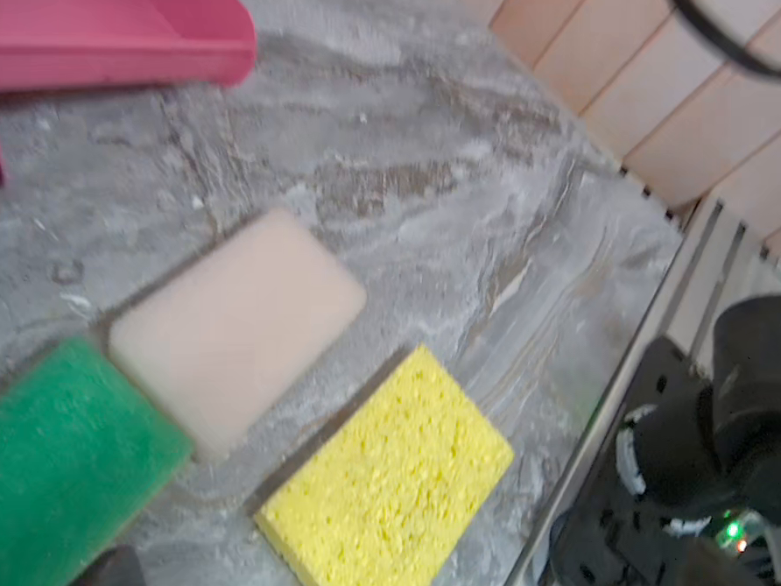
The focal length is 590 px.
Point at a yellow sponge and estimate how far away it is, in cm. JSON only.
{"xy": [367, 518], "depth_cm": 26.7}
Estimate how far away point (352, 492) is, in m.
0.270
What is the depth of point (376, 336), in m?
0.335
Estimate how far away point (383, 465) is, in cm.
28.2
